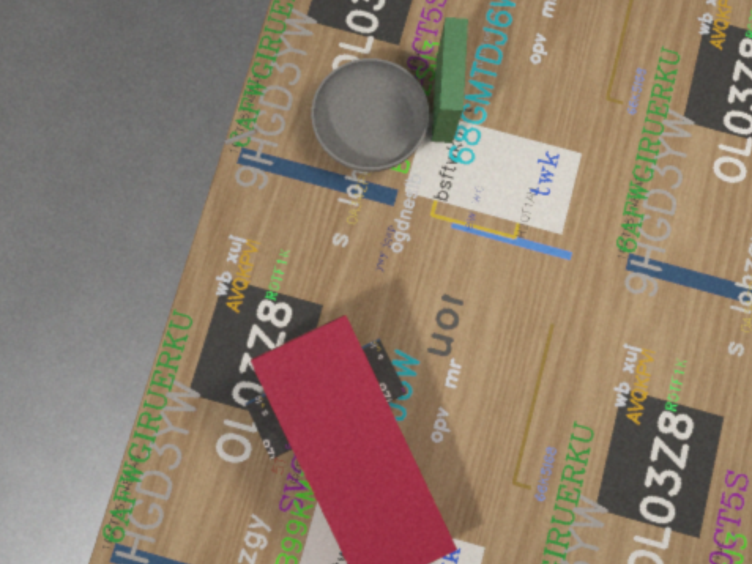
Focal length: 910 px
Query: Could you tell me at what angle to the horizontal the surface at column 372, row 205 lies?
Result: Approx. 0°.
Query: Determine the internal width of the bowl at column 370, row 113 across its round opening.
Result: Approx. 4 inches.
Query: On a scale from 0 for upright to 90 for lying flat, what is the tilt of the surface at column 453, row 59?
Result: Approx. 90°.
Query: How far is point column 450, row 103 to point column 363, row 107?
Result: Approx. 4 inches.
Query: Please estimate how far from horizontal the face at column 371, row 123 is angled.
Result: Approx. 0°.
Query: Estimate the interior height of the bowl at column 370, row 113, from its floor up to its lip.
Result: Approx. 1 inch.
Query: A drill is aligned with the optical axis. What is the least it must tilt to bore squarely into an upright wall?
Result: Approx. 78°.
